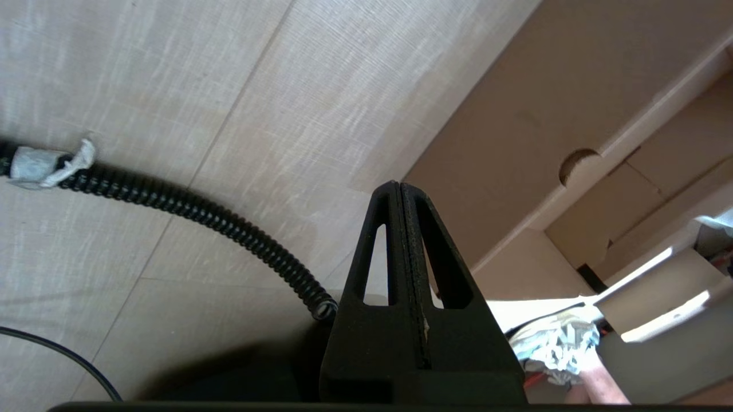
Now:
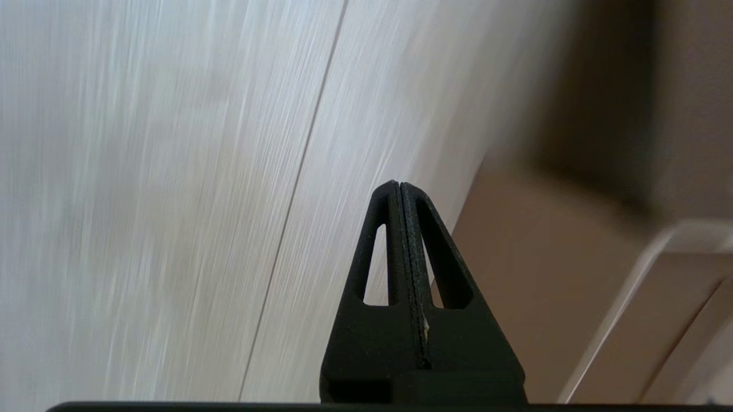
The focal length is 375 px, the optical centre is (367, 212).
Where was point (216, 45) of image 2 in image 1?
out of view
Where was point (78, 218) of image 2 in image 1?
out of view
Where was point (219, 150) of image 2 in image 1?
out of view
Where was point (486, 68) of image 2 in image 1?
out of view
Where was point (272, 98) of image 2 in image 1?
out of view
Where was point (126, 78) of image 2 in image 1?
out of view
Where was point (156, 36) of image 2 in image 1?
out of view
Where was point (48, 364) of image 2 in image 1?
out of view
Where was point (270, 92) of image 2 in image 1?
out of view
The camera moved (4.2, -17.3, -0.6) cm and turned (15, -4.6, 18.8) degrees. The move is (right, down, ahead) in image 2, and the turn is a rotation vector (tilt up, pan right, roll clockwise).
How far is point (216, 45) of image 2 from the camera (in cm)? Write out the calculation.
Match in image 1: out of view, so can't triangulate
Depth by eye ~ 16.7 cm
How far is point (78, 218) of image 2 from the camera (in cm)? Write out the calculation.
Match in image 1: out of view, so can't triangulate
Depth by eye ~ 16.8 cm
